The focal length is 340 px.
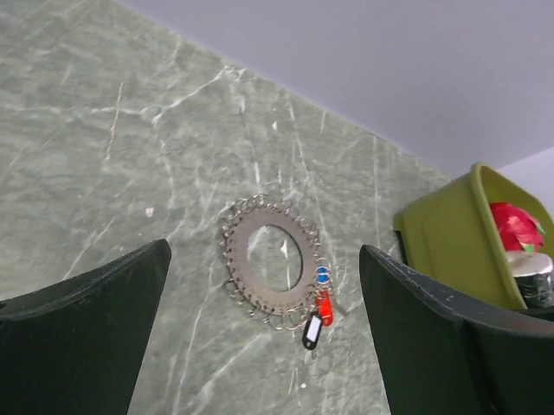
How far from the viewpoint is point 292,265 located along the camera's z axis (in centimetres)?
44.0

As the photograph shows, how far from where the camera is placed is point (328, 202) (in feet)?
1.75

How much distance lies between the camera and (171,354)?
0.31m

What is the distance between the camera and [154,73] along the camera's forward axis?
41.4 cm

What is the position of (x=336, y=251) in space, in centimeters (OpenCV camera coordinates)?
(9.0, 6.2, 50.5)

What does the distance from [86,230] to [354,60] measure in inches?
17.91

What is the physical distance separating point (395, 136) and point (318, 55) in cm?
29.6

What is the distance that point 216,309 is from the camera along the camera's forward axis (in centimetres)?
35.3

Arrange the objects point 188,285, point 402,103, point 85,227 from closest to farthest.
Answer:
point 85,227 < point 188,285 < point 402,103

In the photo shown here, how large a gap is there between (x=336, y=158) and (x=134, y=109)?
1.122 feet

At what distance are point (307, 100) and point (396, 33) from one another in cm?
17.6

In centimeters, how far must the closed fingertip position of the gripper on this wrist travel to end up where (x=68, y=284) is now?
7.6

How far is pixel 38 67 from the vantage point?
32.8 centimetres

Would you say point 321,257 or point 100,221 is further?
point 321,257

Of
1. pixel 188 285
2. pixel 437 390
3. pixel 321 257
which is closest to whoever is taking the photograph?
pixel 437 390

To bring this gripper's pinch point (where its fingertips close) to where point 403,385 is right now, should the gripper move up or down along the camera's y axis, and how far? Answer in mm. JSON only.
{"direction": "down", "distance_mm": 33}

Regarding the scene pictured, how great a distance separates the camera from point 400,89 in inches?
23.63

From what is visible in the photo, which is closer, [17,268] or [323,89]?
[17,268]

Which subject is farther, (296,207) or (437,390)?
(296,207)

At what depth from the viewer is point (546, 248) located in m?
0.71

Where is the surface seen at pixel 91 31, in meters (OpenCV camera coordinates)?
(-0.210, -0.203, 0.380)

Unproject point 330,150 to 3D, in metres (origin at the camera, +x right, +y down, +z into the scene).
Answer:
(0.095, -0.103, 0.591)

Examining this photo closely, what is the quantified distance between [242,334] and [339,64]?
1.414ft

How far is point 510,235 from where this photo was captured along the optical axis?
59.1cm

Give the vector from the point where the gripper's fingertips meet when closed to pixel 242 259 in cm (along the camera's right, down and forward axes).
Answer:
(-3.3, 4.1, 24.6)

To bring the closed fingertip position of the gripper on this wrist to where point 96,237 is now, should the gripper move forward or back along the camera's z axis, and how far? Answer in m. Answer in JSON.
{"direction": "forward", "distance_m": 0.157}

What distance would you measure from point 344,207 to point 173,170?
0.29 m
